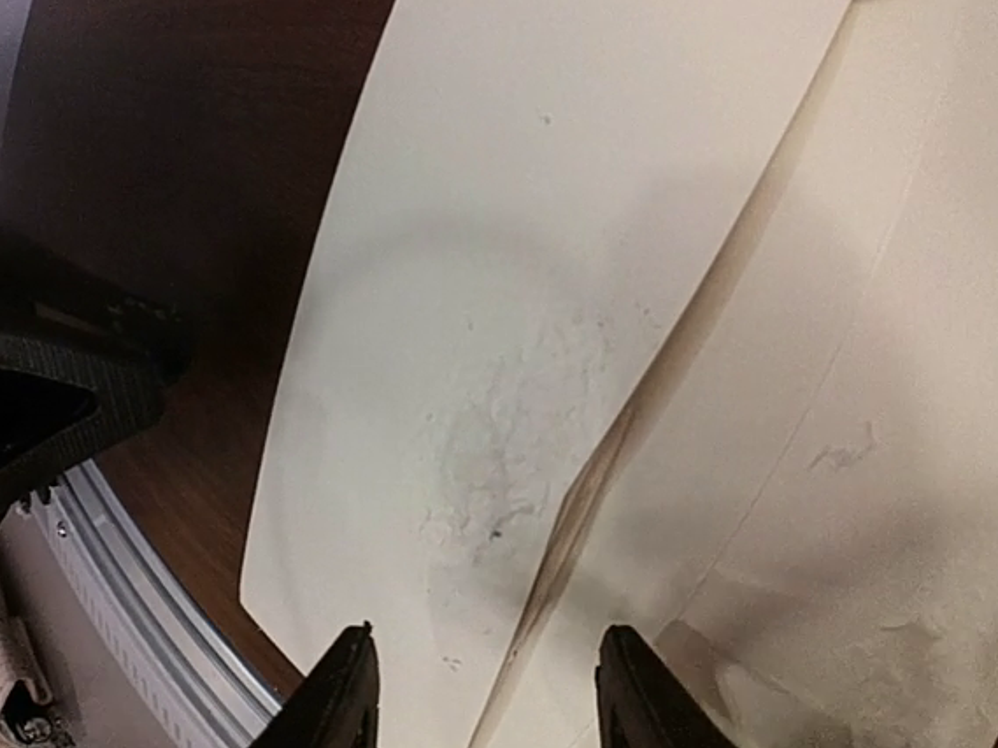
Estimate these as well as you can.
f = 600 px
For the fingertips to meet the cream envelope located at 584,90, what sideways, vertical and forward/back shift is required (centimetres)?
Right by 1.7 cm / up by 8.8 cm / forward by 4.5 cm.
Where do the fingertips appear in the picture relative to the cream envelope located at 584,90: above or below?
Below.
